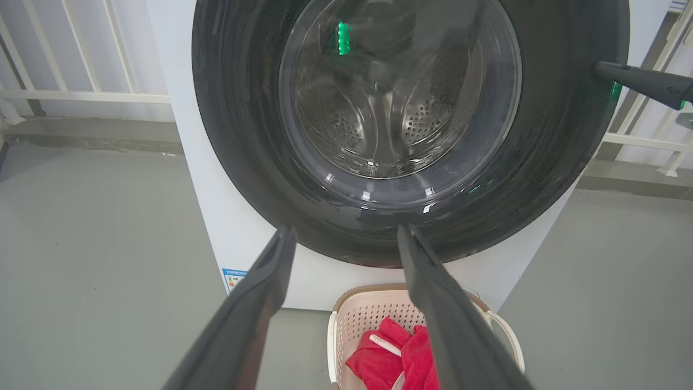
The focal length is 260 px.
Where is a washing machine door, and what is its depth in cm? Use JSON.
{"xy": [546, 162], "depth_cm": 32.1}
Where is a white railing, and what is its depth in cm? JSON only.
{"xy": [83, 96], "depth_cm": 100.9}
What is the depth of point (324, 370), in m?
0.479
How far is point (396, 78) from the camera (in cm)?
33.6
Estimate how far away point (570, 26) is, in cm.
24.7
